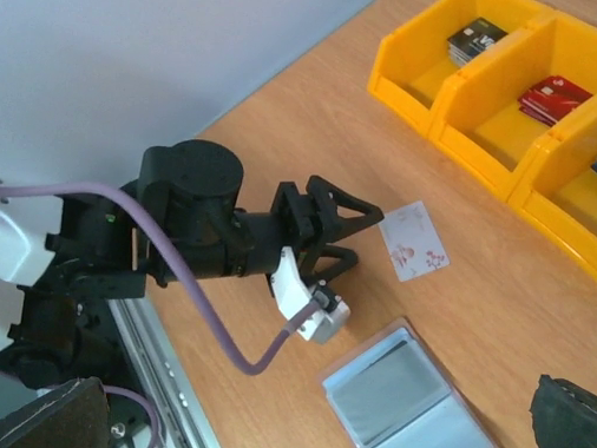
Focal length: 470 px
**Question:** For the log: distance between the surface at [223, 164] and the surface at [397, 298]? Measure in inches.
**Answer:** 8.8 inches.

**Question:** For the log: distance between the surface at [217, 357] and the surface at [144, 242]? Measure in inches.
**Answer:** 7.8 inches.

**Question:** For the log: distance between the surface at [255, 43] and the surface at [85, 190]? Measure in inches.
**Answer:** 19.1 inches.

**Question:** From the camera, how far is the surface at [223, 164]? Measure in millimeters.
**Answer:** 349 millimeters.

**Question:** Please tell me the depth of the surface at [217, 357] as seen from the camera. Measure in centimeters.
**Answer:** 49.9 centimeters.

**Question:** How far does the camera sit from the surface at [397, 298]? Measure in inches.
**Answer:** 18.1 inches.

